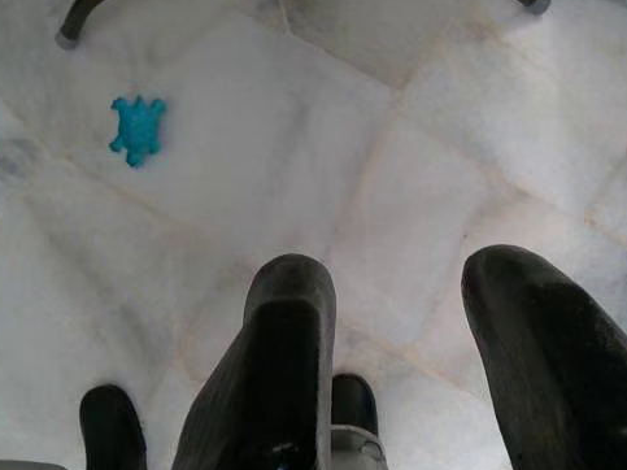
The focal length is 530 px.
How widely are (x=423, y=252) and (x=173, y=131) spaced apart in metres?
0.359

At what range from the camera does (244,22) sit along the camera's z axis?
0.710 metres

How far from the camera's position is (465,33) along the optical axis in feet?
2.207

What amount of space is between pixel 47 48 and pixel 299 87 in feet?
1.158

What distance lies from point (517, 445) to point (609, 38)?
0.727m

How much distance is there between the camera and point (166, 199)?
0.686 metres

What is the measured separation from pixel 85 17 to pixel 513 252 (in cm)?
72.1

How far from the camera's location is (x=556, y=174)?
637 mm

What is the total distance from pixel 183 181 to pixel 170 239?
77 mm

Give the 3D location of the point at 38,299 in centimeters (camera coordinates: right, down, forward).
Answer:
(-35.7, 8.4, 68.9)

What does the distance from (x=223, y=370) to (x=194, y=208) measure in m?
0.629

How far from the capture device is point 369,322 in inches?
25.15

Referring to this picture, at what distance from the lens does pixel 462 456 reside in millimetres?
608

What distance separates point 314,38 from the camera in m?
0.696

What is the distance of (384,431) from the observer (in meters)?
0.620

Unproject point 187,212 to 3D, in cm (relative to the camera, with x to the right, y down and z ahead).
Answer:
(-16.1, -2.8, 68.1)

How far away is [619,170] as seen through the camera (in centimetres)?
62.9

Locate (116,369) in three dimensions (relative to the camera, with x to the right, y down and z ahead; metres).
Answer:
(-0.249, 0.170, 0.663)
